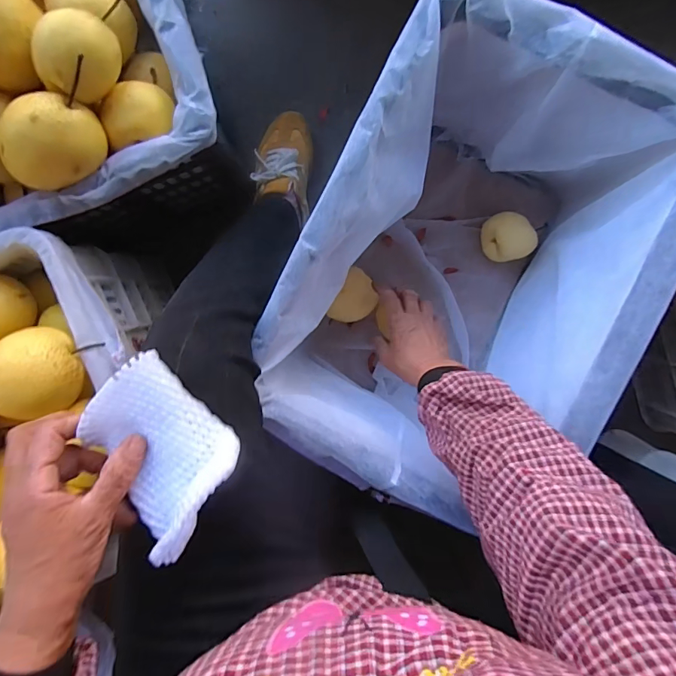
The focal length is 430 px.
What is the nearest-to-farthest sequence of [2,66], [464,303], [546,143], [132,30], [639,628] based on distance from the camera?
[639,628], [2,66], [132,30], [546,143], [464,303]

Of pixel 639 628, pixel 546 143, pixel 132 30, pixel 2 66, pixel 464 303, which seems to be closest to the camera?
pixel 639 628

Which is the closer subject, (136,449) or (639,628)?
(639,628)

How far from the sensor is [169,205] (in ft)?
2.006

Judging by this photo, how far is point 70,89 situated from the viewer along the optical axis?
37.7 cm

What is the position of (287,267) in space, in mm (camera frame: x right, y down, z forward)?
(-51, -73, 423)

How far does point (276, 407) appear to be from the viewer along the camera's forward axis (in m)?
0.437

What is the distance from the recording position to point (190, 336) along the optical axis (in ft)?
1.122

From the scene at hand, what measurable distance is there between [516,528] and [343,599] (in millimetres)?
131

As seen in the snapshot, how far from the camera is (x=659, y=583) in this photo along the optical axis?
0.253 metres

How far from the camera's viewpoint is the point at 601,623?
256 millimetres

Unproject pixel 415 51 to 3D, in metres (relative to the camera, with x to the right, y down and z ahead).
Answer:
(0.078, -0.288, 0.403)

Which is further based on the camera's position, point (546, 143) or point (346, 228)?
point (546, 143)

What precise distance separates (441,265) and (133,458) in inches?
21.52

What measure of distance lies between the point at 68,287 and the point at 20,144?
14.2cm

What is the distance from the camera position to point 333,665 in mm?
237

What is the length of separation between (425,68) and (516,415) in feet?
1.150

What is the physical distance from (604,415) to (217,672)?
0.394 metres

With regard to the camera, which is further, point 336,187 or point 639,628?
point 336,187

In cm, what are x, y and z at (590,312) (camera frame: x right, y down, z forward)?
(27.6, -3.3, 48.7)

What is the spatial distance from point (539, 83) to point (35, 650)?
0.632 metres

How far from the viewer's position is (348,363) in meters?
0.687

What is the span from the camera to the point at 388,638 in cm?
25.2
